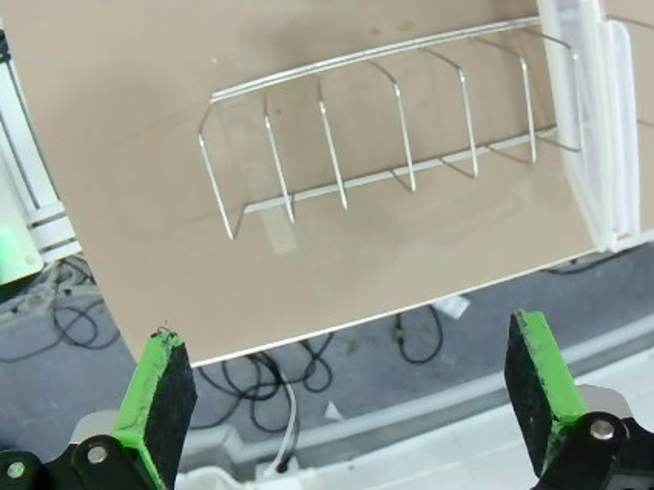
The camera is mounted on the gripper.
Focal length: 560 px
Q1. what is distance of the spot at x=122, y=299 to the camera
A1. 43.9 cm

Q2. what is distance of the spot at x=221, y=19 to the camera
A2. 36.1 cm

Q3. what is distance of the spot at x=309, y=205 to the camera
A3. 41.9 cm

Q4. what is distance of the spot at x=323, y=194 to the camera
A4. 41.7 cm

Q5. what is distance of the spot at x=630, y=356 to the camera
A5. 158.1 cm

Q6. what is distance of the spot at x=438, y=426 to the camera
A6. 160.4 cm

